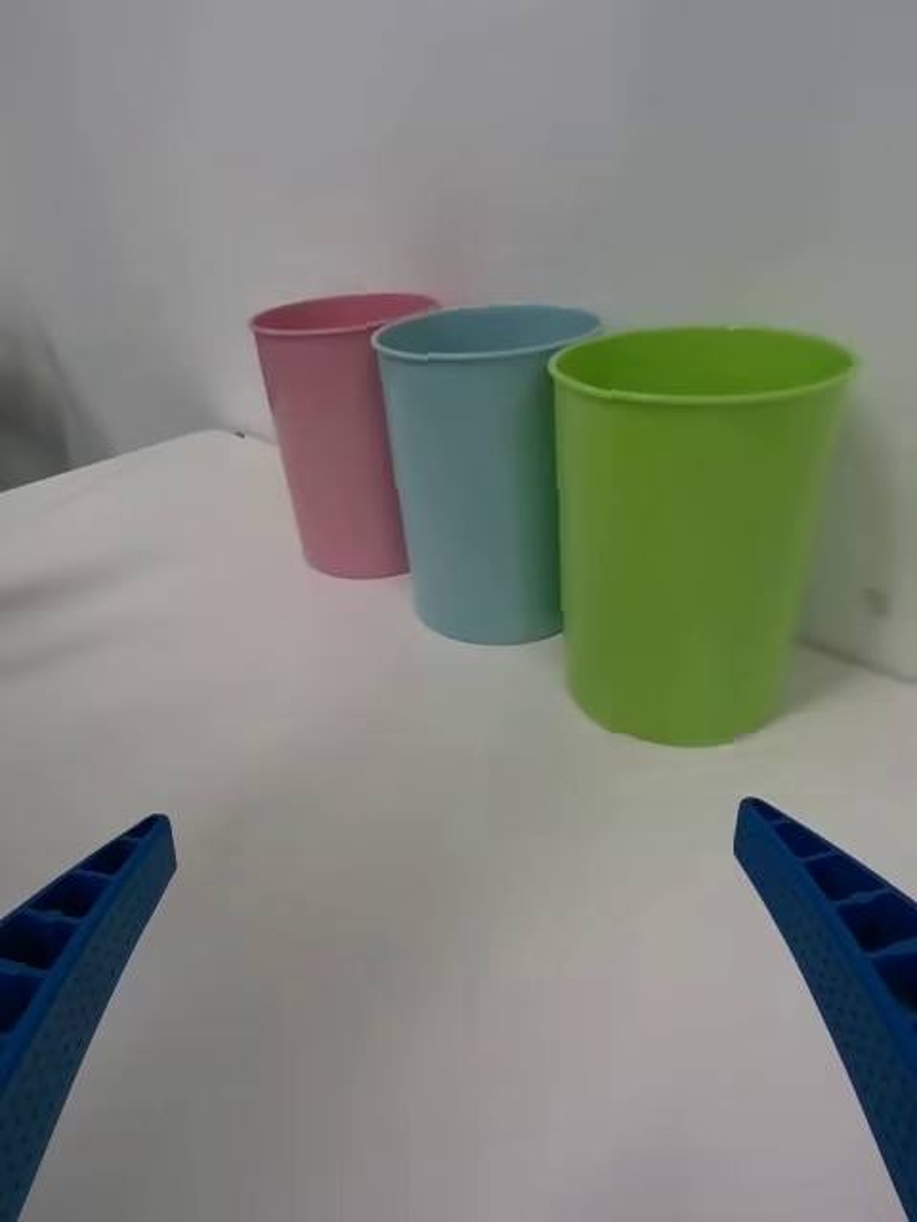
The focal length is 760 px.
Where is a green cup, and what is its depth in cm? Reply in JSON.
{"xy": [688, 499], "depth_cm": 38.2}
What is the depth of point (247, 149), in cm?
78.7
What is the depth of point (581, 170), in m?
0.522
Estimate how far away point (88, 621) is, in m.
0.664
